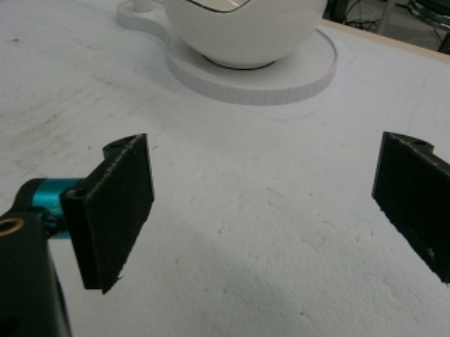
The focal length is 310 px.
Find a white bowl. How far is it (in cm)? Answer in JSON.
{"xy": [243, 32], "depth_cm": 21.5}
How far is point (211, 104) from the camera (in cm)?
25.0
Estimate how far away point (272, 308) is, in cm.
14.3
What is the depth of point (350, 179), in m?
0.20
